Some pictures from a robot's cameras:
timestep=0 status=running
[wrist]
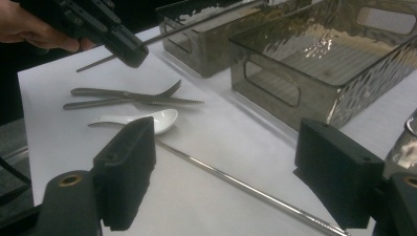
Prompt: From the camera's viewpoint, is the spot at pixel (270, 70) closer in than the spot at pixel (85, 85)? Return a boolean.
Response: true

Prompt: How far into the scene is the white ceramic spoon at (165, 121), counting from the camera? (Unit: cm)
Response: 28.5 centimeters

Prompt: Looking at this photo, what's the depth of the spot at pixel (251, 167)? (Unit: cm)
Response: 23.7 centimeters

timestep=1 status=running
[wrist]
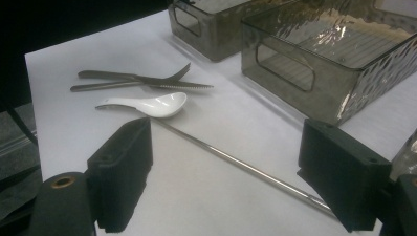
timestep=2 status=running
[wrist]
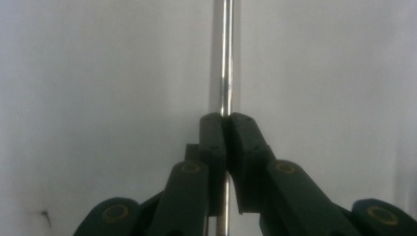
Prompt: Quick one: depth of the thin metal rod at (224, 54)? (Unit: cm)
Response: 11.1 centimeters

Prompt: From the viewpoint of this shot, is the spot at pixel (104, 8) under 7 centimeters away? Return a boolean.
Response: false

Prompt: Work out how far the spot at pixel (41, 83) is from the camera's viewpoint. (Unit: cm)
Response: 10.4 centimeters

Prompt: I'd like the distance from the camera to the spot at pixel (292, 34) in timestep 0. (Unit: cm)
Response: 36.5 centimeters

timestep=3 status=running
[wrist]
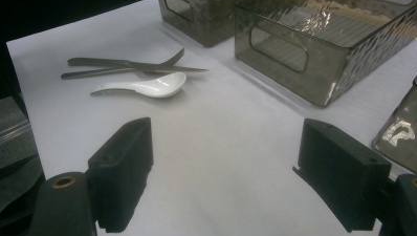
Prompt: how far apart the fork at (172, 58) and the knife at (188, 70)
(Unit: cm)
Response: 4.8 centimeters

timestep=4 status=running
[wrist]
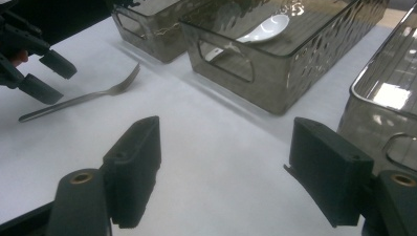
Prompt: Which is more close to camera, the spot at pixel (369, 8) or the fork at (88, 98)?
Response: the spot at pixel (369, 8)

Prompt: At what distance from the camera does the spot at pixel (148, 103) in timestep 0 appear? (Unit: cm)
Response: 32.6 centimeters

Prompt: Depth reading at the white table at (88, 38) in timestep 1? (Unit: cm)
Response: 46.2 centimeters

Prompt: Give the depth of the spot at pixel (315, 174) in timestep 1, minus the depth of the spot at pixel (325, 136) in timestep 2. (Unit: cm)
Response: -3.6 centimeters

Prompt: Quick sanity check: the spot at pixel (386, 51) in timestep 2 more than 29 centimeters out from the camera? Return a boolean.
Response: false

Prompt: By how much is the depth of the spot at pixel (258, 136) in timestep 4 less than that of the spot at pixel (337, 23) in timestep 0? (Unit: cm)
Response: 17.8 centimeters

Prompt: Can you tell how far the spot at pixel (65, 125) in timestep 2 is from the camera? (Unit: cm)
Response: 10.8 centimeters

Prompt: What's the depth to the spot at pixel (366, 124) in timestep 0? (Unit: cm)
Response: 26.4 centimeters

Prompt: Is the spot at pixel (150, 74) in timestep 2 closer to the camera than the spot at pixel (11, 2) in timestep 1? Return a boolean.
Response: true

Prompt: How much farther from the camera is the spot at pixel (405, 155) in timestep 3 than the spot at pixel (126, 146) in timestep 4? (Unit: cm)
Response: 11.9 centimeters

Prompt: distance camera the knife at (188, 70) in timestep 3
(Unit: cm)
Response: 30.4 centimeters

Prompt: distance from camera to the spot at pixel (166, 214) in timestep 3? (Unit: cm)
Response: 18.9 centimeters

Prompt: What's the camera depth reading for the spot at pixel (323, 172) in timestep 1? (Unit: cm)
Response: 8.5 centimeters

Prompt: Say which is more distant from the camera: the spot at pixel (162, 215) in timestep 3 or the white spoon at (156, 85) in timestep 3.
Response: the white spoon at (156, 85) in timestep 3

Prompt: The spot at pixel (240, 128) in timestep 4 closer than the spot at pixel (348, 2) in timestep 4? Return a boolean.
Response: true

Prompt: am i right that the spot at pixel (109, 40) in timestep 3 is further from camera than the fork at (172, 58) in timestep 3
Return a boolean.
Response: true

